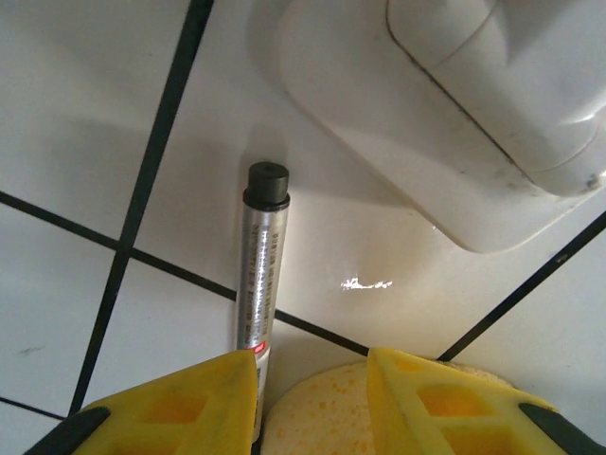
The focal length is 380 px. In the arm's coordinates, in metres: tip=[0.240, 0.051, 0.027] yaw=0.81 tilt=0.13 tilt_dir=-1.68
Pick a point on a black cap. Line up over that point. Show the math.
Black cap: pixel (268, 184)
Going straight down, the gripper lands at: (316, 315)
Gap right in the picture ≈ -0.009 m
Gap up in the picture ≈ 0.045 m
Picture right, in the arm's axes = (cos(yaw), sin(yaw)) = (cos(0.81), sin(0.81)) = (0.689, 0.724)
Picture up, in the arm's axes = (-sin(yaw), cos(yaw)) = (-0.724, 0.689)
Move = gap right * picture right + gap up * picture up = -0.009 * (0.689, 0.724) + 0.045 * (-0.724, 0.689) = (-0.039, 0.024) m
Goal = tip + move = (0.240, 0.051) + (-0.039, 0.024) = (0.201, 0.075) m
Distance to move = sqrt((-0.039)^2 + 0.024^2) = 0.046 m
Lined up to begin with (within 0.02 m)? 0.046 >= 0.02, so no
